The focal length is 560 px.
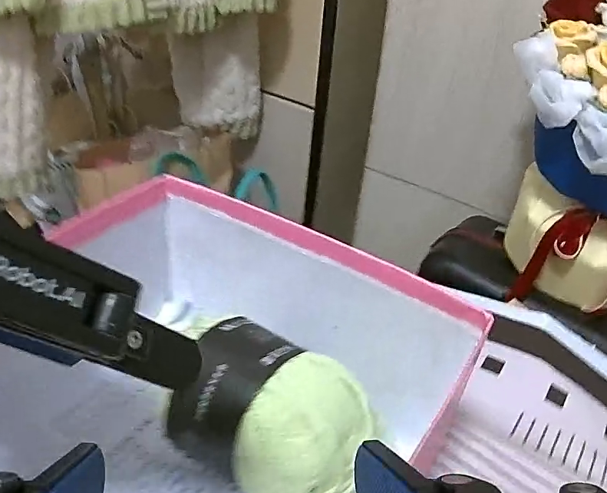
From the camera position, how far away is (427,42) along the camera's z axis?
2.859 feet

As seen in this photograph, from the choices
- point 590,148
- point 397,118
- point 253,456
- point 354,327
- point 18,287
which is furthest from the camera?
point 397,118

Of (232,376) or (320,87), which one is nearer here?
(232,376)

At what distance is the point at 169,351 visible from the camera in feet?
0.582

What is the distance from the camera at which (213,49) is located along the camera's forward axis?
1.110 meters

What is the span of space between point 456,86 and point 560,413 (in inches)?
25.02

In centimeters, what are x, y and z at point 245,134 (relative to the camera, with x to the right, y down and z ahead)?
(-12.3, -25.1, 125.1)

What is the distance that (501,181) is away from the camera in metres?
0.899

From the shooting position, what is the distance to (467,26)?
2.705 feet

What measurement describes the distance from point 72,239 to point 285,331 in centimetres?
13.1

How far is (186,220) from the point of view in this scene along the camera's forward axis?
1.116ft

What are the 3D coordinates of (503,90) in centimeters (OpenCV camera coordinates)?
(31.5, -24.9, 83.9)

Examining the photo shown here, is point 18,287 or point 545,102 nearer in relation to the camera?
point 18,287

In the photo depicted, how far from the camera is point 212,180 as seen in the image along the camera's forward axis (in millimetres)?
1170

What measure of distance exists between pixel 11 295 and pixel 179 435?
176 mm

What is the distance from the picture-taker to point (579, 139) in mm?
550

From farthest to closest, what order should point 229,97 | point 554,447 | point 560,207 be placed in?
point 229,97 → point 560,207 → point 554,447

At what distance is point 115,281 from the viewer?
123mm

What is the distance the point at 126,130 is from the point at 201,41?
0.469 metres

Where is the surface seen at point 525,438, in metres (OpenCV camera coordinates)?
(0.150, 0.121, 0.343)

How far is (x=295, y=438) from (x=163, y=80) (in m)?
1.205

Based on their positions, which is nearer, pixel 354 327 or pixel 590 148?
pixel 354 327

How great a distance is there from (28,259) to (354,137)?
117.8 cm
